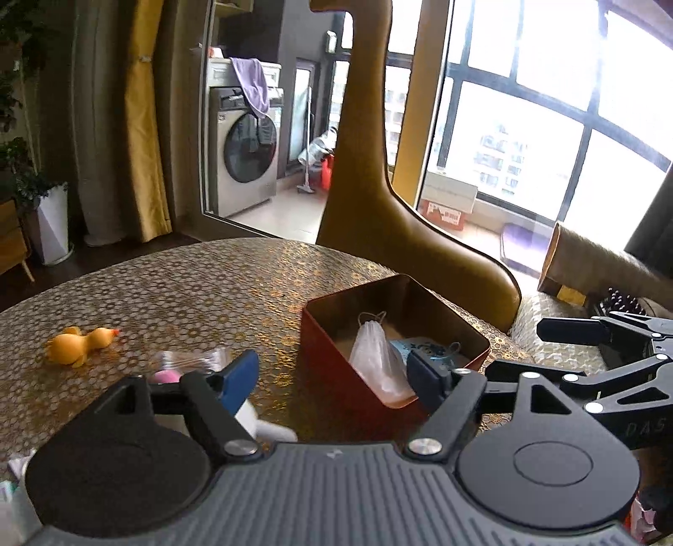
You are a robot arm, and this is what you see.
distance the surface at [336, 252] to the surface at [238, 449] ... 568 mm
front-most of the surface at [553, 70], the surface at [141, 106] ... the surface at [141, 106]
camera depth of the surface at [210, 112] ... 1406 mm
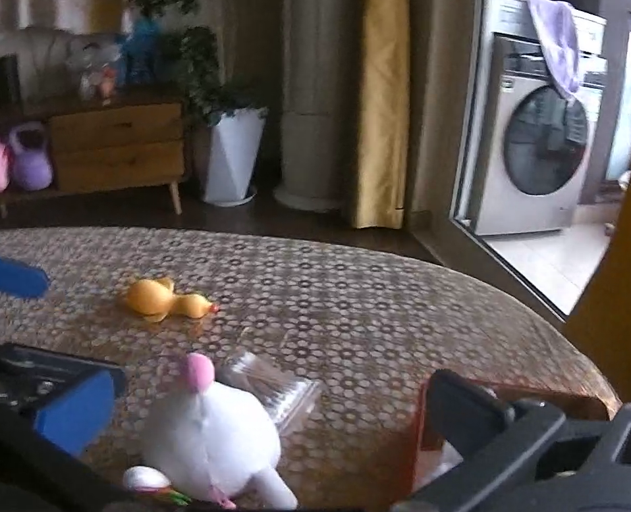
distance the surface at [286, 65] to the surface at [359, 331] ... 1448 mm
front-most of the surface at [47, 57], the surface at [392, 319] ... the surface at [392, 319]
camera depth of the surface at [359, 331] ... 551 mm
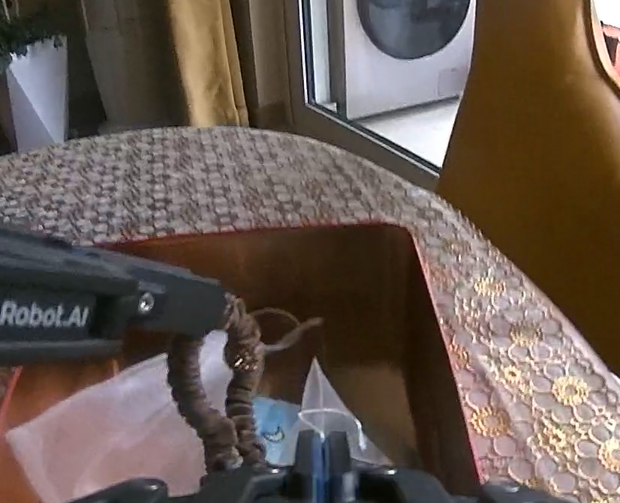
distance the surface at [463, 167] to the surface at [386, 6] ... 1151 mm
front-most of the surface at [291, 69], the surface at [148, 250] ... the surface at [148, 250]
camera depth of the surface at [463, 167] ... 722 mm
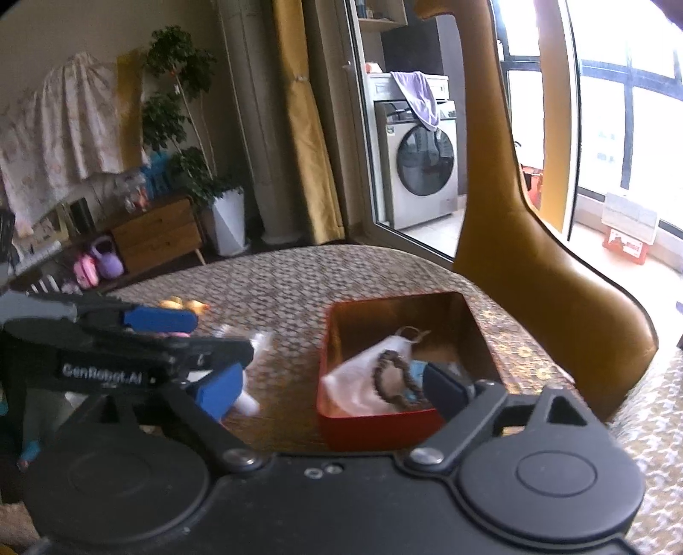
distance the surface at [401, 392] to the surface at [439, 223] ... 1888 mm
front-most of the surface at [131, 348], the surface at [439, 223] ... the surface at [131, 348]
camera depth of the surface at [353, 90] ... 1341 mm
